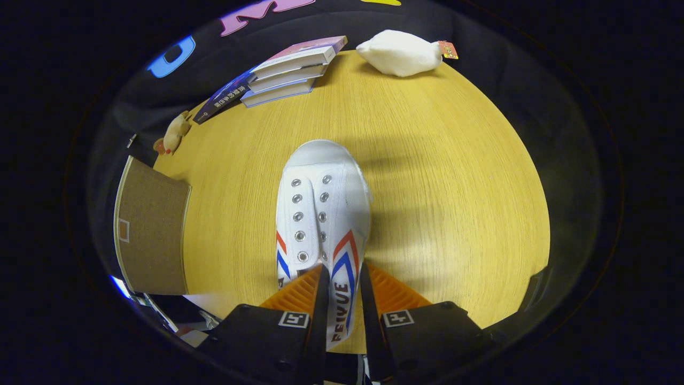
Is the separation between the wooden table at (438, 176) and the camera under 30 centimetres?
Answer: Yep.
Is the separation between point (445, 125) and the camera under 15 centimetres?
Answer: Nope.
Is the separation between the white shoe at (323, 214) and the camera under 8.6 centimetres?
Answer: Nope.
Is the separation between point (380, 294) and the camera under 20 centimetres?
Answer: Yep.
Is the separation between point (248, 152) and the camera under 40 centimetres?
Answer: Yep.
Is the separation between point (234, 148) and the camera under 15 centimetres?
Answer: Nope.
